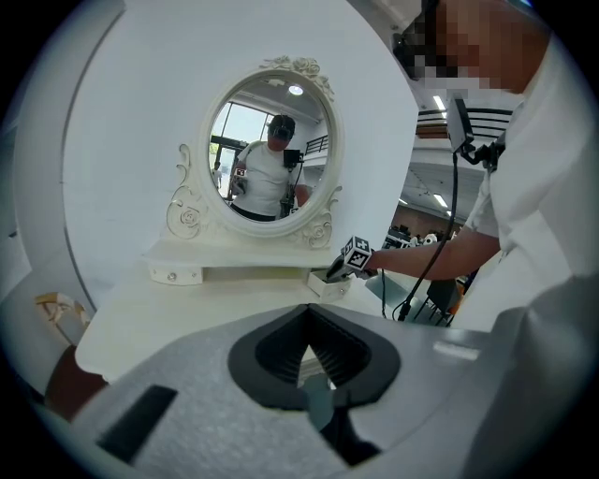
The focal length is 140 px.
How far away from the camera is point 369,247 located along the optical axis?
0.426 metres

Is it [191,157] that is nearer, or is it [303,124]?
[191,157]

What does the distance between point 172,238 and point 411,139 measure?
1.455m

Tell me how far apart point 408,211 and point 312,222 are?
5630 millimetres

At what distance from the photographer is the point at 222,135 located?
373 mm

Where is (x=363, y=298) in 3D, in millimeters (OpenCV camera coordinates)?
(266, 265, 555)

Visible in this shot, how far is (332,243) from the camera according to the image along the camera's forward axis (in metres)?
0.720

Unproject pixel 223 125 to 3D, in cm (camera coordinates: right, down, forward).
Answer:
(-26.2, -37.3, 36.0)

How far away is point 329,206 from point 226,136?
0.491 m

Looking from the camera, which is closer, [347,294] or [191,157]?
[191,157]

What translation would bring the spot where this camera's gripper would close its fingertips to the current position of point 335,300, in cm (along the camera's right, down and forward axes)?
(12.0, 18.7, 39.4)

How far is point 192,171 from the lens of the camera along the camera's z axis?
351mm

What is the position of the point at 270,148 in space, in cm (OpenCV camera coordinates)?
(-12.0, -34.7, 48.6)

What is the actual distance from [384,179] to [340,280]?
0.654 meters

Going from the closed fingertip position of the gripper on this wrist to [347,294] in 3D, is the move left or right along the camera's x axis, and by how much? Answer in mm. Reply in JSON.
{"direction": "right", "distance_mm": 188}

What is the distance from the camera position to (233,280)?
46.5 centimetres

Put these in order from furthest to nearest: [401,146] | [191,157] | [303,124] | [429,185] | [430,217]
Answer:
1. [430,217]
2. [429,185]
3. [401,146]
4. [303,124]
5. [191,157]

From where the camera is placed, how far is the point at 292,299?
1.509 feet

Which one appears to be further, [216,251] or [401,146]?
[401,146]

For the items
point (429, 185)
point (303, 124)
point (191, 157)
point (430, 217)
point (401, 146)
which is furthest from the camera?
point (430, 217)

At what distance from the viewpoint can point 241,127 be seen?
15.64 inches

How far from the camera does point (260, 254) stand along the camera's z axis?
0.506 meters

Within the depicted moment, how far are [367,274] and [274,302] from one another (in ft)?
1.084

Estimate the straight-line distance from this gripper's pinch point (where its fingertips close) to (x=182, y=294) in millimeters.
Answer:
434

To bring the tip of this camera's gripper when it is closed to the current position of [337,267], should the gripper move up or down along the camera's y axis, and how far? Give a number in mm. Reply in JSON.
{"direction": "down", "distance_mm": 58}

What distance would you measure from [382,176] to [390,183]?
11.6cm

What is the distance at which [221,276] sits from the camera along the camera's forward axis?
459 millimetres
